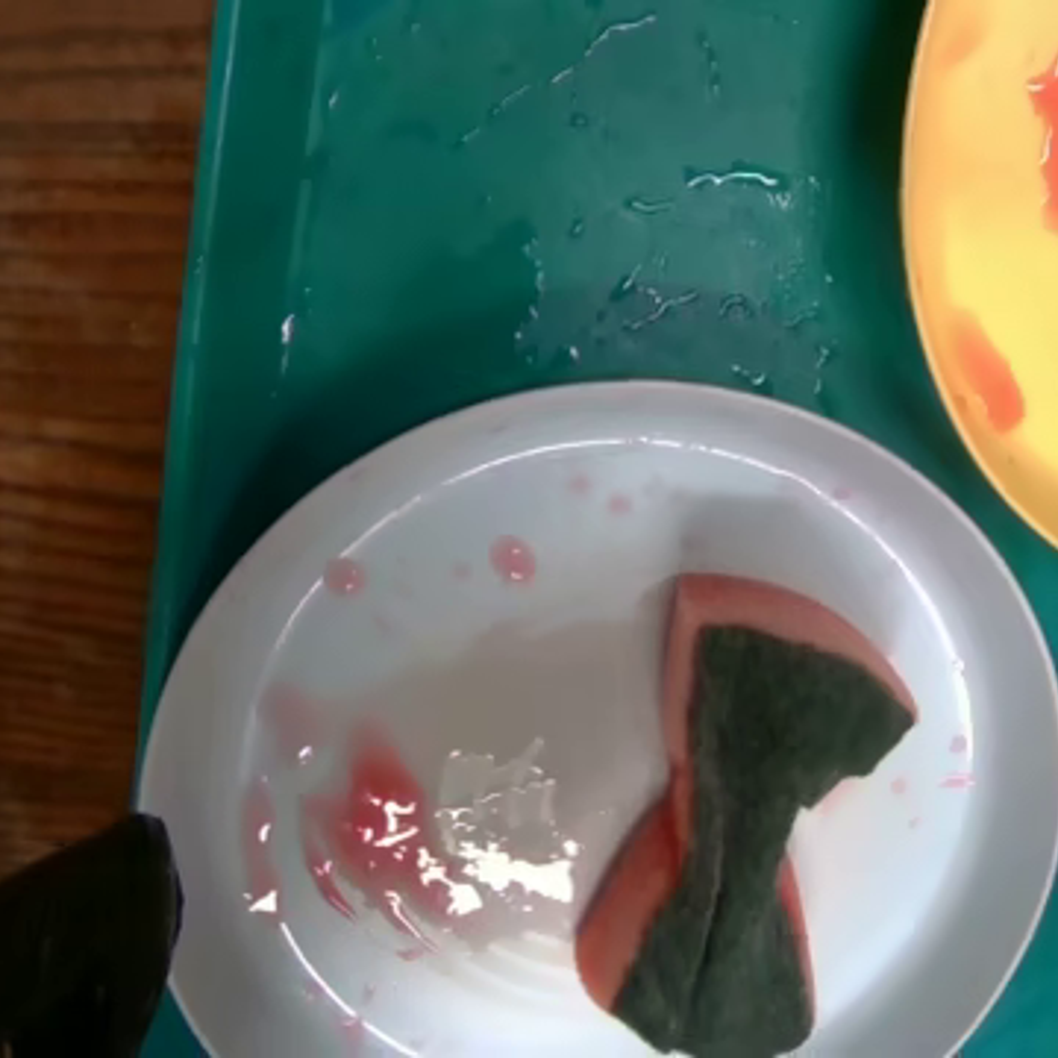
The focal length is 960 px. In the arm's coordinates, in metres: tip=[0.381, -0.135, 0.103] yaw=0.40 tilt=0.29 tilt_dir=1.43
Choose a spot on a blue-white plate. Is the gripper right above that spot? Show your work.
Blue-white plate: pixel (424, 586)
Spot straight below the gripper: (551, 589)
Offset right in the picture: about -0.025 m
Offset up in the picture: about 0.002 m
Picture right, in the arm's axes = (cos(yaw), sin(yaw)) = (cos(0.40), sin(0.40)) = (0.921, 0.389)
Picture up, in the arm's axes = (-sin(yaw), cos(yaw)) = (-0.389, 0.921)
Move = offset right * picture right + offset up * picture up = -0.025 * (0.921, 0.389) + 0.002 * (-0.389, 0.921) = (-0.024, -0.008) m
Goal = tip + move = (0.381, -0.135) + (-0.024, -0.008) = (0.357, -0.143) m
Distance to move = sqrt((-0.024)^2 + (-0.008)^2) = 0.025 m
Lined up (within 0.02 m)? 0.025 >= 0.02, so no
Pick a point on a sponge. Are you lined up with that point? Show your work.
Sponge: pixel (747, 827)
Spot straight below the gripper: (551, 589)
Offset right in the picture: about 0.034 m
Offset up in the picture: about -0.039 m
Picture right, in the arm's axes = (cos(yaw), sin(yaw)) = (cos(0.40), sin(0.40)) = (0.921, 0.389)
Picture up, in the arm's axes = (-sin(yaw), cos(yaw)) = (-0.389, 0.921)
Move = offset right * picture right + offset up * picture up = 0.034 * (0.921, 0.389) + (-0.039) * (-0.389, 0.921) = (0.046, -0.023) m
Goal = tip + move = (0.381, -0.135) + (0.046, -0.023) = (0.427, -0.158) m
Distance to move = sqrt(0.046^2 + (-0.023)^2) = 0.051 m
Lined up (within 0.02 m)? 0.051 >= 0.02, so no
